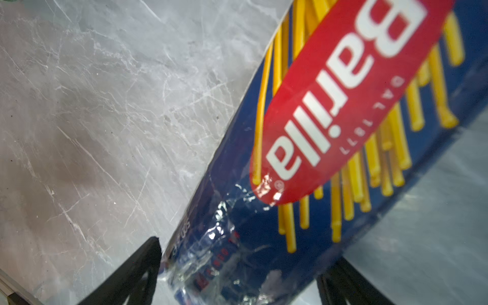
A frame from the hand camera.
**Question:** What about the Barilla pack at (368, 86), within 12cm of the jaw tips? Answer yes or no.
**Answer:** Yes

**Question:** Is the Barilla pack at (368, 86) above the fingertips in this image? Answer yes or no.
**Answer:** Yes

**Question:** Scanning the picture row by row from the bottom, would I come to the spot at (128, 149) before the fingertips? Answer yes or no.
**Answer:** No

